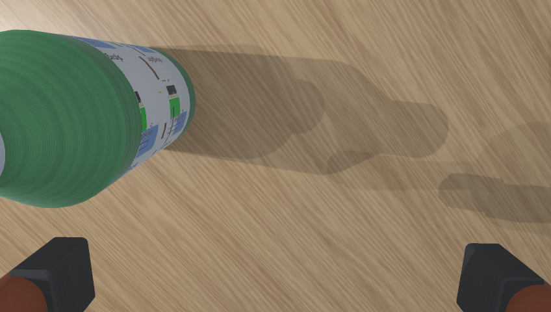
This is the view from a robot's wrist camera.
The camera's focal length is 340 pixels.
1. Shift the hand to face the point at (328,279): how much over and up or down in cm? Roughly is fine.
right 4 cm; down 10 cm
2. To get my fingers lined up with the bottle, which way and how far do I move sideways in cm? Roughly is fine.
left 6 cm
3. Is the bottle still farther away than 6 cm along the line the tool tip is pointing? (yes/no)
no
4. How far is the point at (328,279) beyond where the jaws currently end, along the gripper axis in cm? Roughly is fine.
approximately 15 cm
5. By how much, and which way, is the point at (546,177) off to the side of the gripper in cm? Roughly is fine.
right 19 cm
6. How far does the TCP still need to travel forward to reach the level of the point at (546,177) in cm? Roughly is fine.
approximately 14 cm
